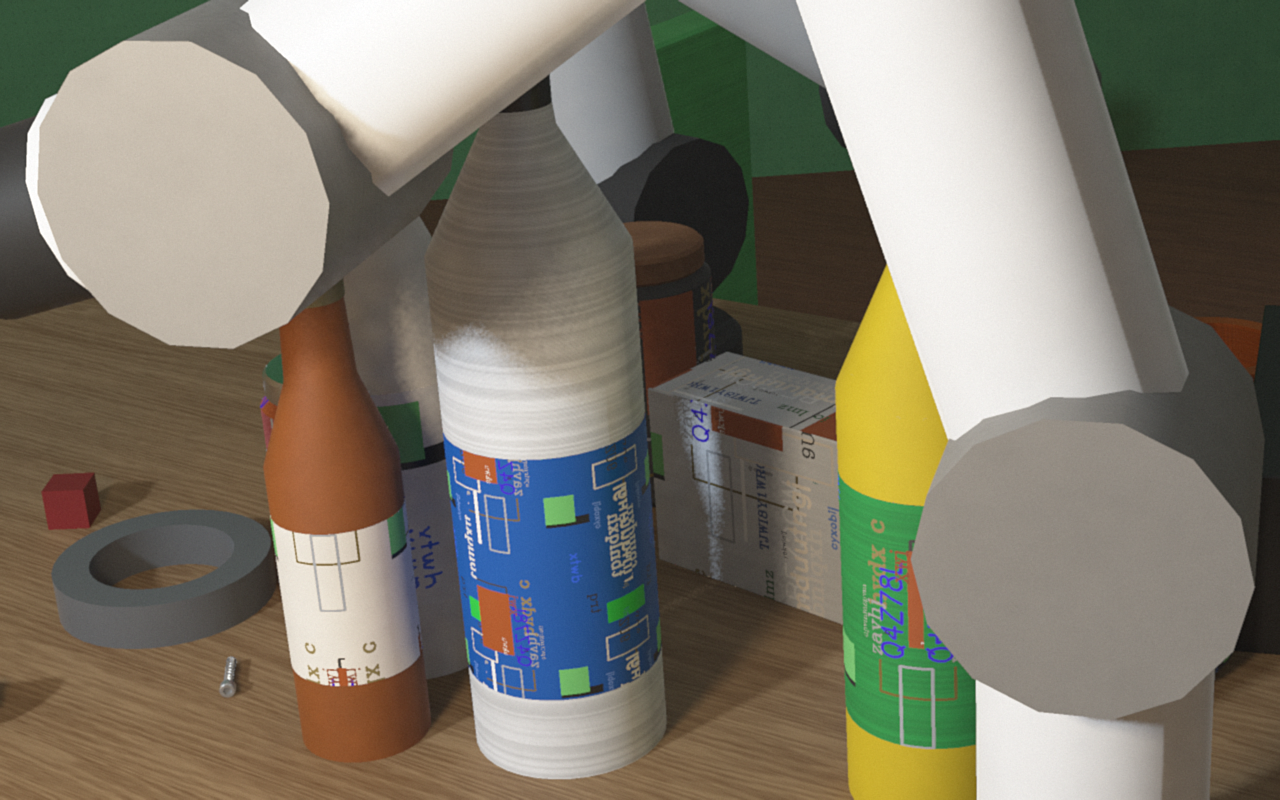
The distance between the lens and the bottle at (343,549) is 92.7 cm.
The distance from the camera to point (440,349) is 89.2 cm.
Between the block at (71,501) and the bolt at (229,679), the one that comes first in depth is the bolt.
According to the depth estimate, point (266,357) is 146.2 cm from the camera.
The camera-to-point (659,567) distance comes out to 112.9 cm.
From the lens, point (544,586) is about 90.7 cm away.
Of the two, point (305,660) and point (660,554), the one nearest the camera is point (305,660).
